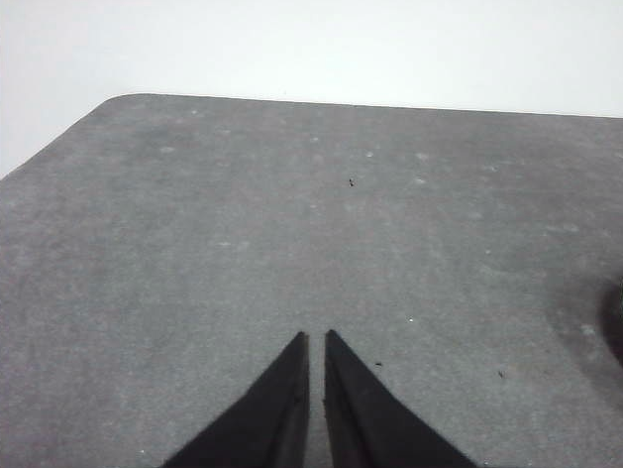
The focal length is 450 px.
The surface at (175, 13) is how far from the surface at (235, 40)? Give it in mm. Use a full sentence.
The actual distance between the surface at (235, 40) and the surface at (175, 13) is close to 86 mm.
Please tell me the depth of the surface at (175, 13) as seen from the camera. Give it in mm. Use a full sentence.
The distance from the camera to the surface at (175, 13) is 635 mm.
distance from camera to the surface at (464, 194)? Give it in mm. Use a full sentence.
In this image, the depth of the surface at (464, 194) is roughly 465 mm.
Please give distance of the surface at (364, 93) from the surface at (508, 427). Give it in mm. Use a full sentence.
The surface at (364, 93) and the surface at (508, 427) are 559 mm apart.
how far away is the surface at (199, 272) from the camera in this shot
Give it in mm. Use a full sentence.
The image puts the surface at (199, 272) at a depth of 334 mm.
